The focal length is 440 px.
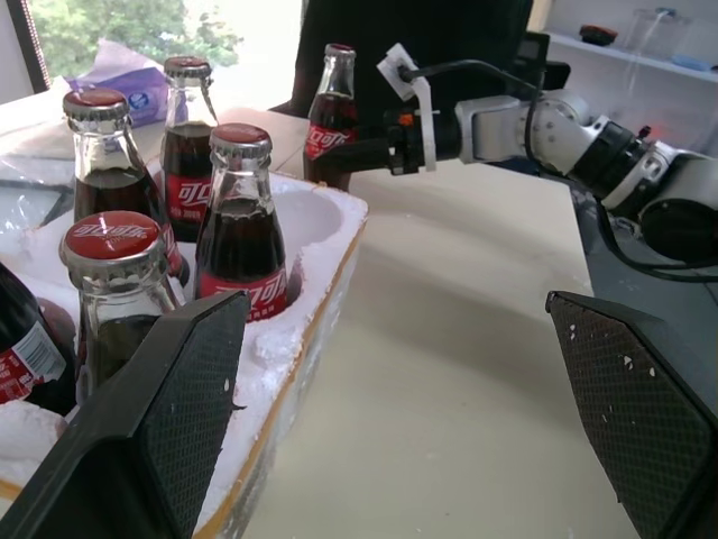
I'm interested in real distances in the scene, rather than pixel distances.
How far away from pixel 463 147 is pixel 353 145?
0.103m

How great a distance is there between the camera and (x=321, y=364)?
12.77 inches

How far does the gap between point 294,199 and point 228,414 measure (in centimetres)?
25.6

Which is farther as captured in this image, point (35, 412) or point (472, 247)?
point (472, 247)

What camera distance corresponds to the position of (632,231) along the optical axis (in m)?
0.420

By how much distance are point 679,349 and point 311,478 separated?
233 mm

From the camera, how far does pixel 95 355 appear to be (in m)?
0.151

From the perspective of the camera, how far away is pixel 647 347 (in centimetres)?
6.9

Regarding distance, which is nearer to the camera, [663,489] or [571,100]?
[663,489]

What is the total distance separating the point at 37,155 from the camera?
491 millimetres

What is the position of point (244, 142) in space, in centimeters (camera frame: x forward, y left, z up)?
(19.8, 5.1, 5.9)

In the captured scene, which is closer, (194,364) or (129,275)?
(194,364)

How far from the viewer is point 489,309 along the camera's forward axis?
1.315ft

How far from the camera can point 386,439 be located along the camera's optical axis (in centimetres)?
28.7

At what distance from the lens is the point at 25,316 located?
0.184m

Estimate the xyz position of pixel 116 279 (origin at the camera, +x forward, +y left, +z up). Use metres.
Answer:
(0.135, 0.074, -0.001)

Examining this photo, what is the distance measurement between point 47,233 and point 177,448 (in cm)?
24.4

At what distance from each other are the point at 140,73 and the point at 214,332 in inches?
23.89

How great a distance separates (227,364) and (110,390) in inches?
1.08

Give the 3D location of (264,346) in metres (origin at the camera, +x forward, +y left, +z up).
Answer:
(0.216, 0.046, -0.035)

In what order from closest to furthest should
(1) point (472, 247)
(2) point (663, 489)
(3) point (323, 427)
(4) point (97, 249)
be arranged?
(2) point (663, 489)
(4) point (97, 249)
(3) point (323, 427)
(1) point (472, 247)

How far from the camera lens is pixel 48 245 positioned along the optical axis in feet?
0.800

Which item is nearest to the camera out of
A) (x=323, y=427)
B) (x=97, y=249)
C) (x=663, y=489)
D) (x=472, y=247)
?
(x=663, y=489)
